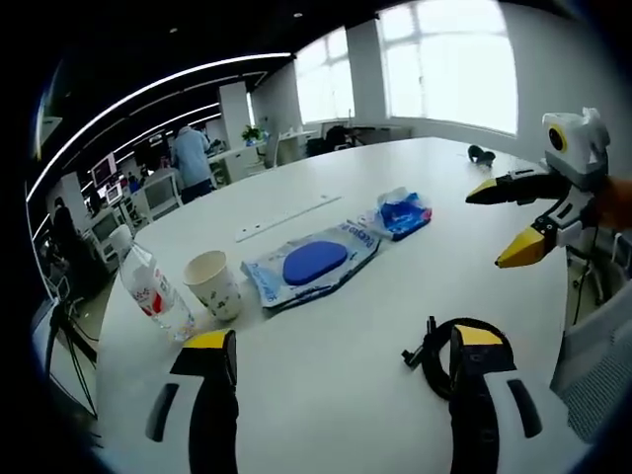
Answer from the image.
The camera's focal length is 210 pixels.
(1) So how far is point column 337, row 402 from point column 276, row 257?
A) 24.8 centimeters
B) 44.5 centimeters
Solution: A) 24.8 centimeters
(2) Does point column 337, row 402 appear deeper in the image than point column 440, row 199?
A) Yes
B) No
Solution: B) No
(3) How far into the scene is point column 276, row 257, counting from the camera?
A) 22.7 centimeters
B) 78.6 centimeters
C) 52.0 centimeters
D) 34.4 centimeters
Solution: D) 34.4 centimeters
